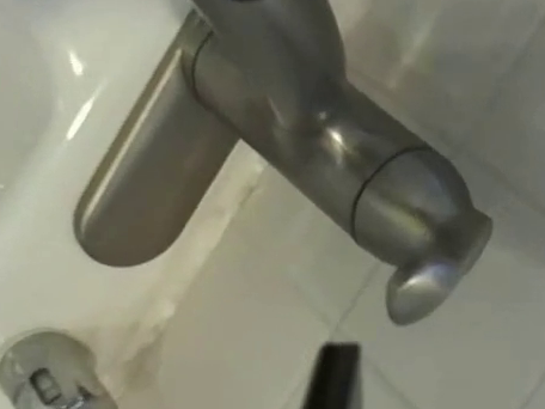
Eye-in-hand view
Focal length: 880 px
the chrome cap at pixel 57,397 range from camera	474 mm.
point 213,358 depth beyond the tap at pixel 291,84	229 mm.
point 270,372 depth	483 mm.
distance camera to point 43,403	473 mm.
